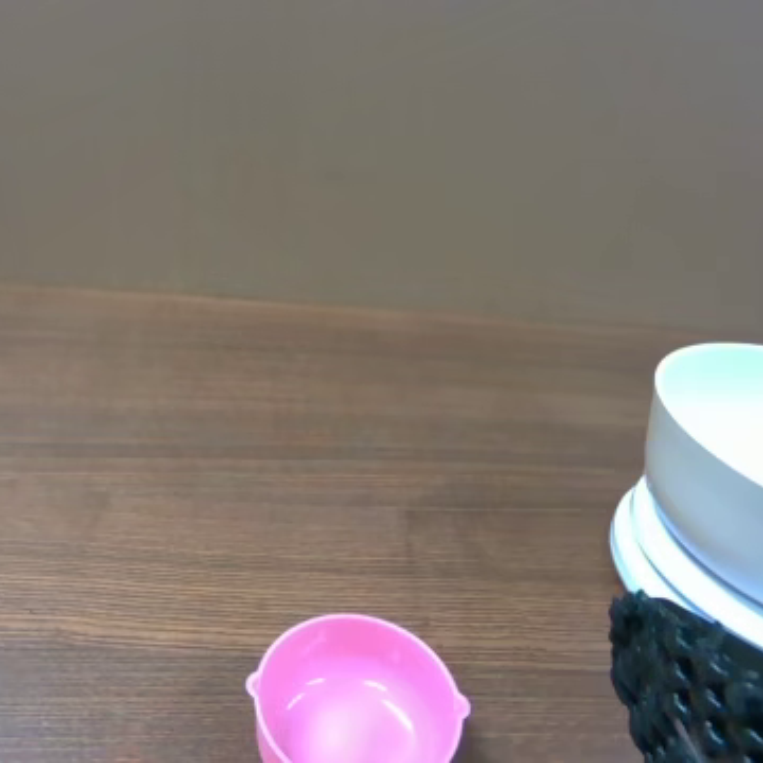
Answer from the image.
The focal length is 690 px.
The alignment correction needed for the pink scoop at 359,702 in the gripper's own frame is 1.9 cm right and 16.0 cm down.
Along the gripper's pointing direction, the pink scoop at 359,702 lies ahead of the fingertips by 11.7 cm.
